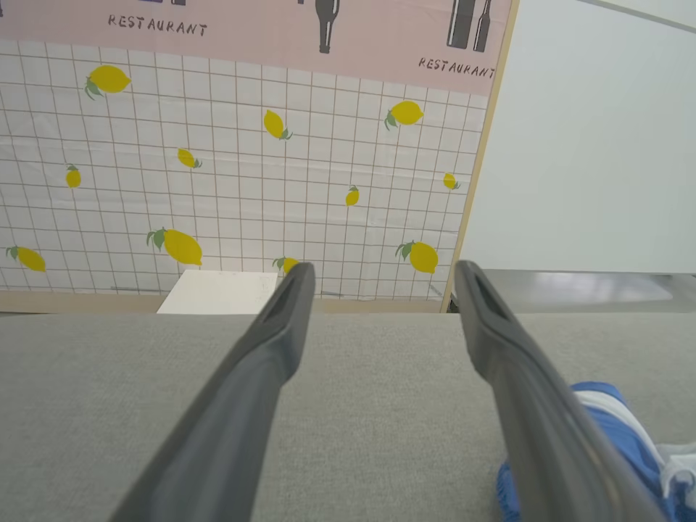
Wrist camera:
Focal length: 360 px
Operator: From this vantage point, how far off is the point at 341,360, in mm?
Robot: 340 millimetres
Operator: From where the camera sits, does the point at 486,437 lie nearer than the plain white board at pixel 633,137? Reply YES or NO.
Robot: YES
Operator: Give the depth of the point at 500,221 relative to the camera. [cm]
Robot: 109.1 centimetres
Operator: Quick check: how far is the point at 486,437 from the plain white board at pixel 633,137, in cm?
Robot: 117.3 centimetres
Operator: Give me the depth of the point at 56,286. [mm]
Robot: 873 millimetres
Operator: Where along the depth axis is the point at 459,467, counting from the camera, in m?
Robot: 0.248 metres
